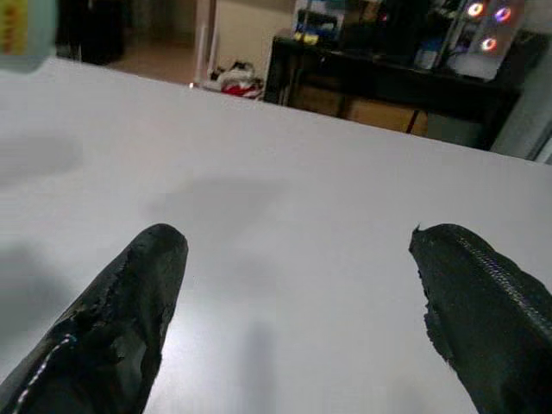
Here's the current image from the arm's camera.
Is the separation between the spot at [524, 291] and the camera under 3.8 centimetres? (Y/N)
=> N
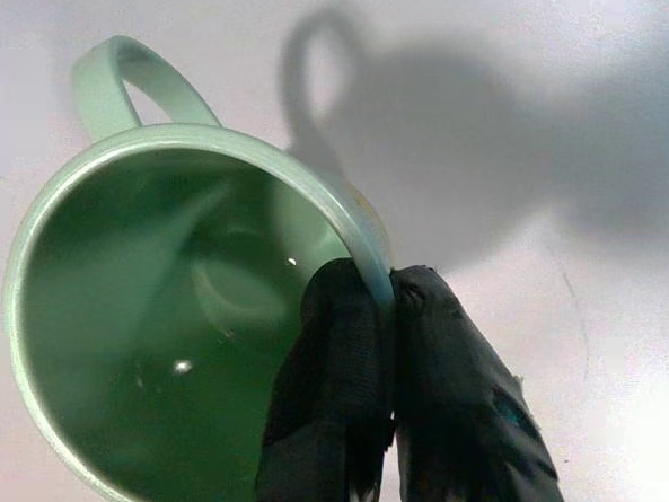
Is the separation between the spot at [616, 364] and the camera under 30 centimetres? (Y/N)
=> Y
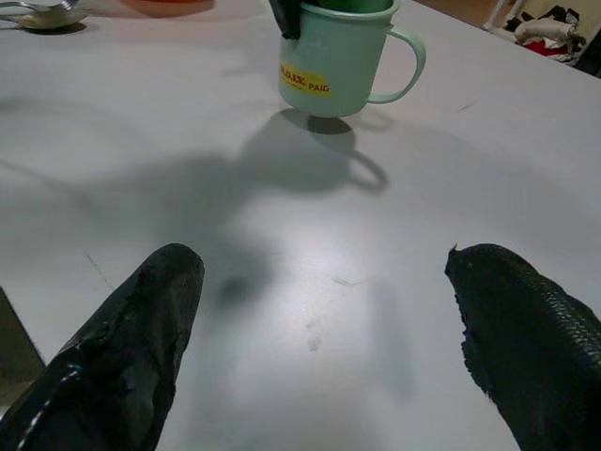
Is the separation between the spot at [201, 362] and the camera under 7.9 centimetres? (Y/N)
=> N
